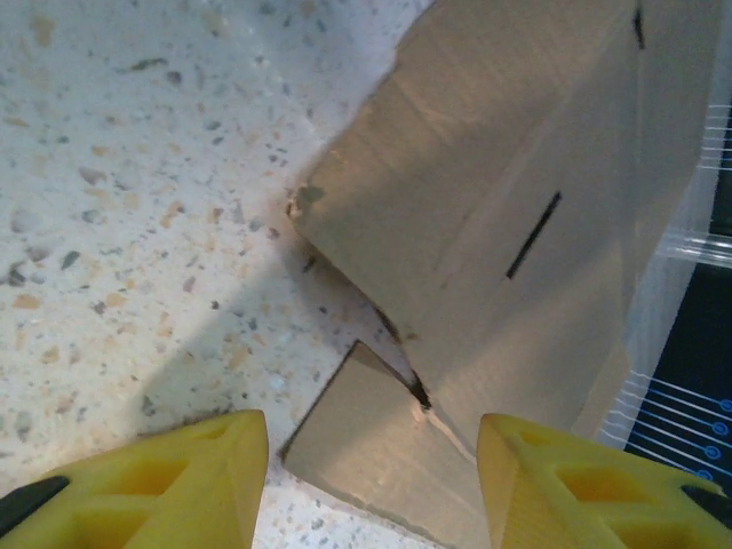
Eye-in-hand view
Prompt: Camera distance of the surface at (430, 531)?
Response: 7.2 inches

Prompt: Camera-wise, the surface at (335, 493) or the surface at (710, 280), which is closer?
Response: the surface at (335, 493)

Prompt: Estimate the camera's range to the surface at (334, 191).
Response: 3.7 inches

Prompt: Length of the straight line joining the surface at (334, 191) and the surface at (343, 253)?
Response: 0.5 inches

Prompt: How far from the camera would you say the surface at (119, 469) is?
Response: 2.7 inches

Prompt: How far away from the viewer does the surface at (296, 315) sit?
Response: 3.9 inches

Prompt: Where along the depth axis is the surface at (343, 253), counting from the camera?
Response: 3.9 inches

